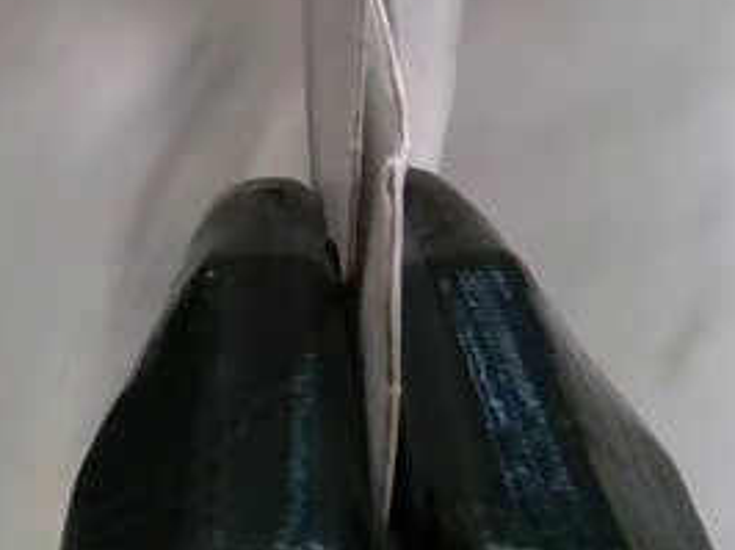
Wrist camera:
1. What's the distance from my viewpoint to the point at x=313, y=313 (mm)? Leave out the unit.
69
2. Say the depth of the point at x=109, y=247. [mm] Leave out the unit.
809
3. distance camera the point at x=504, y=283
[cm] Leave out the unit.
7.0
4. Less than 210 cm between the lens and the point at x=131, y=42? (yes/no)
yes
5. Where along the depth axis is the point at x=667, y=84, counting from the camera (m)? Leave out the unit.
0.853
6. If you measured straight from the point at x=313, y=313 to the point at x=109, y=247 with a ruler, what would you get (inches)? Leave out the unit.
30.0
